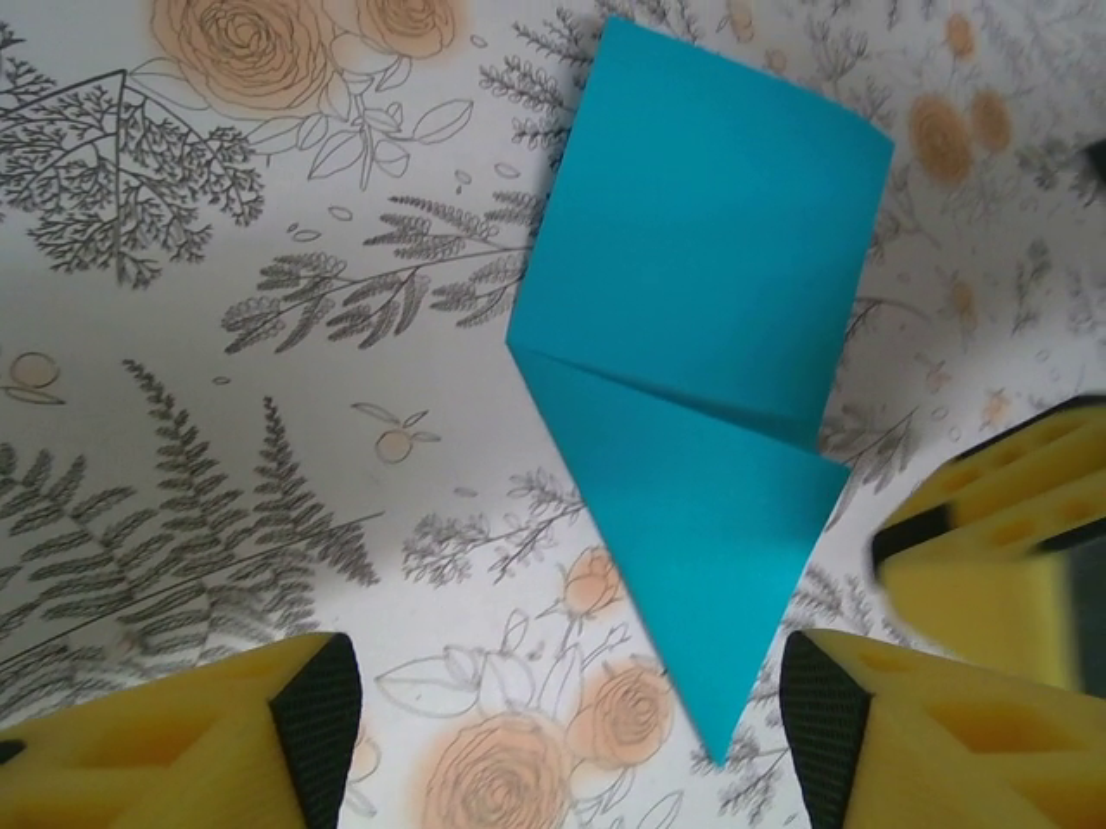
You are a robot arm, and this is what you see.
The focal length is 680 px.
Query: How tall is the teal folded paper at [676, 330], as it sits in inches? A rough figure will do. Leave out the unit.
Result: 1
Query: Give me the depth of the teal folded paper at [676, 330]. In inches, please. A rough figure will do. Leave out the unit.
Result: 8
